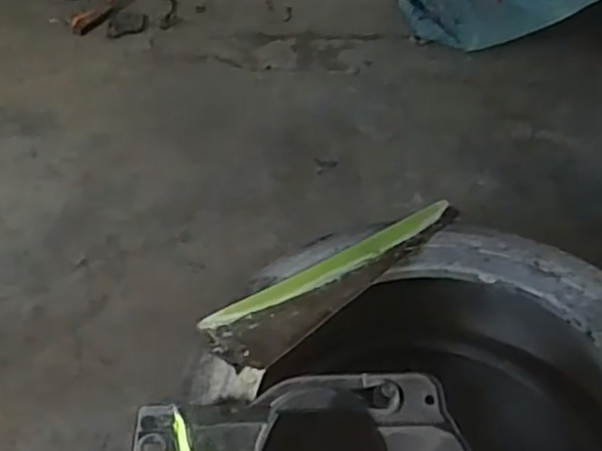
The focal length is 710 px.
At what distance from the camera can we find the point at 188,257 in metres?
1.124

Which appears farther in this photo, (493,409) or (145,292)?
(145,292)

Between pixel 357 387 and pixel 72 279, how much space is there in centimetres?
58.3

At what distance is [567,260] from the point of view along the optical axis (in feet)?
2.674

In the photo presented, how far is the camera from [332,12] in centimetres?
158.5

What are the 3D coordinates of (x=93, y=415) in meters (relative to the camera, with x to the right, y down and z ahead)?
(-0.271, 0.249, 0.912)

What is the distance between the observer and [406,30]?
1.528m

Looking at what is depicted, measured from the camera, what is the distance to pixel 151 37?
5.074 feet

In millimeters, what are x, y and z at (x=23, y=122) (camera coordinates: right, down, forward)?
(-541, -201, 1350)

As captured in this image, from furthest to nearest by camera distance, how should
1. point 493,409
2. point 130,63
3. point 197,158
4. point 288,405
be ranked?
point 130,63
point 197,158
point 493,409
point 288,405

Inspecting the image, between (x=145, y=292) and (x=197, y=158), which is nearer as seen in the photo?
(x=145, y=292)

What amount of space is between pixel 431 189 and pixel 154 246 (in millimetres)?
486

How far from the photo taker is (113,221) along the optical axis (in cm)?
117.6

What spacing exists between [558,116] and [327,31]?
1.702ft

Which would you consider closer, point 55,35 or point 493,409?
point 493,409

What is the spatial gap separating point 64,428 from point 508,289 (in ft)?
1.904

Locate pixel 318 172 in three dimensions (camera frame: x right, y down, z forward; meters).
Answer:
(0.030, -0.092, 1.237)

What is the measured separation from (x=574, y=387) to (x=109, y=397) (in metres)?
0.593

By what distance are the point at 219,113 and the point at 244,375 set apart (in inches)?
29.96

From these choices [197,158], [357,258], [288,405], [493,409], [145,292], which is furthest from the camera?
[197,158]

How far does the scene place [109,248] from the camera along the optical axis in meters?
1.144

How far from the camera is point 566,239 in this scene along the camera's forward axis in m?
1.141

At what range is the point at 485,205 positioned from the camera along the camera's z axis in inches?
47.89
